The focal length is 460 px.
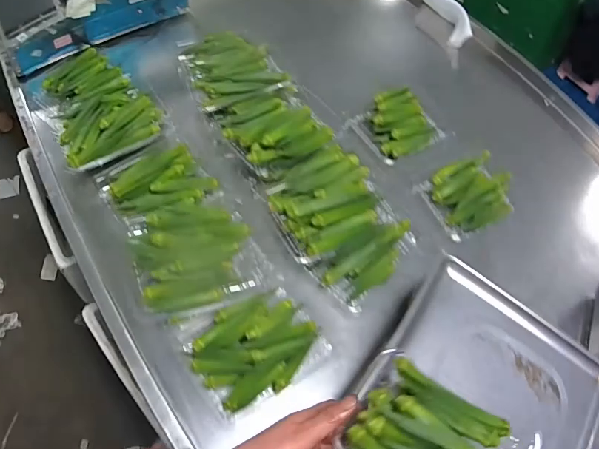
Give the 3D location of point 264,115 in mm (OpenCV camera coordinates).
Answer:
(-56, -180, 735)

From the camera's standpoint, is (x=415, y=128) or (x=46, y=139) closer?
(x=46, y=139)

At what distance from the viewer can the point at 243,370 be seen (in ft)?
1.769

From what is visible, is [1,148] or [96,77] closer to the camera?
[96,77]

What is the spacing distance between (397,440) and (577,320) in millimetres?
516

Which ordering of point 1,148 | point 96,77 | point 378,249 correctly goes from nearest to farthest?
point 378,249 → point 96,77 → point 1,148

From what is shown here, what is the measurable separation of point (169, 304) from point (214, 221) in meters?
0.122

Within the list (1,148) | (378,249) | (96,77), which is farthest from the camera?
(1,148)

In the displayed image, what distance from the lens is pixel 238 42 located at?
2.741ft

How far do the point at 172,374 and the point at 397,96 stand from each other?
24.78 inches

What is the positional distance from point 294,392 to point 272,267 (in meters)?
0.180

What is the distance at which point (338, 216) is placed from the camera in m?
0.637

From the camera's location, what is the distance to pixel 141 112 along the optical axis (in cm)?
70.6

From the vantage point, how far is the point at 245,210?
2.231 feet

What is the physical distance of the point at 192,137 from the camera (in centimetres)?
81.1

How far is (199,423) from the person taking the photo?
52.0 centimetres

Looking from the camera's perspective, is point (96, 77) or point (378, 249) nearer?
point (378, 249)

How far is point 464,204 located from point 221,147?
1.393 feet

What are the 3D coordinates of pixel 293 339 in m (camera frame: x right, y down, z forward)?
(-0.005, 0.148, 0.577)

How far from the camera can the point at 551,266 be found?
73.8cm

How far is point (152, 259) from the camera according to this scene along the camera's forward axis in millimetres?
569

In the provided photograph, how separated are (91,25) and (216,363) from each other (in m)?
0.715

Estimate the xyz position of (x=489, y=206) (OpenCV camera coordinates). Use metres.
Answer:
(0.329, -0.027, 0.738)
